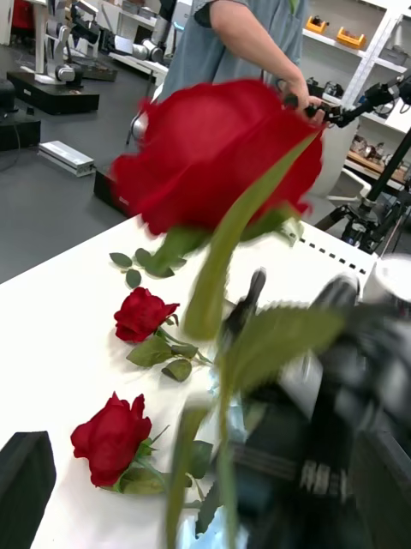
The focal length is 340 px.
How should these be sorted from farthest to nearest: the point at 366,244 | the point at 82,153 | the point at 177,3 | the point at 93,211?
the point at 82,153 > the point at 93,211 > the point at 177,3 > the point at 366,244

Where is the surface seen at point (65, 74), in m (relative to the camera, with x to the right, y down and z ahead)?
(-1.413, -2.052, 3.401)

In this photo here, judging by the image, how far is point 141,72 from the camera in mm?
6266

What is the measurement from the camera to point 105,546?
31.0 cm

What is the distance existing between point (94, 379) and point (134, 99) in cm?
507.1

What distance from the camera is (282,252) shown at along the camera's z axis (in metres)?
0.848

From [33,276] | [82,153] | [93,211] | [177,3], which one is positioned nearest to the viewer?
[33,276]

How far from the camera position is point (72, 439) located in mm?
334

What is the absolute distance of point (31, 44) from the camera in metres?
4.764

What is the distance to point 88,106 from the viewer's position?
3.634m

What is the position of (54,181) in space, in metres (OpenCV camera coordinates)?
(-1.017, -0.636, 2.278)

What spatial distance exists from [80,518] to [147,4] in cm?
687.7

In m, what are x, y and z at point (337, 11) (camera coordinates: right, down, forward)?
(1.723, -3.380, 4.265)

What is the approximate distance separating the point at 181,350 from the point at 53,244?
59.98 inches

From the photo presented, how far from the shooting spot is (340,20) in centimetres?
429.2

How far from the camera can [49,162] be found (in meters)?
2.457

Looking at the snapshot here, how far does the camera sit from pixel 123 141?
3304 millimetres

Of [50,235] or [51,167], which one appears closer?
[50,235]

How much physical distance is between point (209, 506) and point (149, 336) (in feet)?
0.776

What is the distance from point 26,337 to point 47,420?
126mm

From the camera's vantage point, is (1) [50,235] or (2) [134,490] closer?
(2) [134,490]

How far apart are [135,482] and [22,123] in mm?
2698
